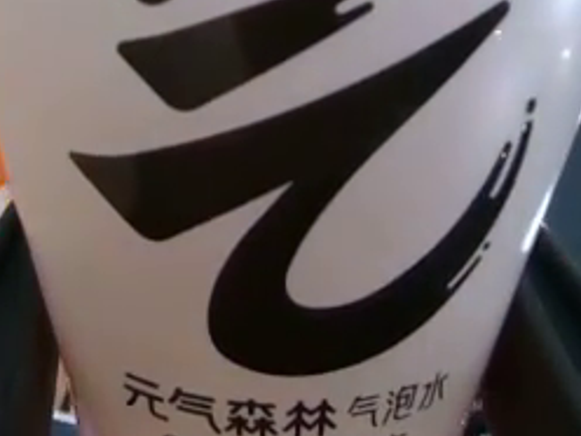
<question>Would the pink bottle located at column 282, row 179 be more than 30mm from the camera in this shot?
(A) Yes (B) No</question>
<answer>(A)</answer>
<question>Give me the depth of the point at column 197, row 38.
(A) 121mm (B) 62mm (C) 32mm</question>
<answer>(B)</answer>
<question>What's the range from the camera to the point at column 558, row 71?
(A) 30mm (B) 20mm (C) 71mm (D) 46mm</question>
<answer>(C)</answer>
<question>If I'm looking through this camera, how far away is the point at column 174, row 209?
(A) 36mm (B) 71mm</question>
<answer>(B)</answer>
